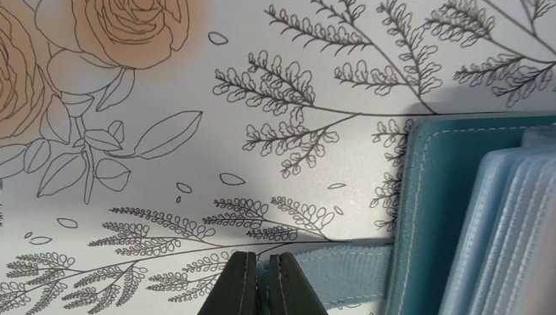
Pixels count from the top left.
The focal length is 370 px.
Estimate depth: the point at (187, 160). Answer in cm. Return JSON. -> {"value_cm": 10}
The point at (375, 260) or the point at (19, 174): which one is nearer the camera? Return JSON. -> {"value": "point at (19, 174)"}
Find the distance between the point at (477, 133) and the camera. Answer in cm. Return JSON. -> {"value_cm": 10}
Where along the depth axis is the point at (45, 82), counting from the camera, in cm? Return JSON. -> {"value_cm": 8}
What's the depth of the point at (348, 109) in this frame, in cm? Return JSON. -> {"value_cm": 10}
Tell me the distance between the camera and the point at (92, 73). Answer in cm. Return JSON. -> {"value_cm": 8}
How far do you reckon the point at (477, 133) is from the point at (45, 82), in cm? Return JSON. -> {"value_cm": 11}
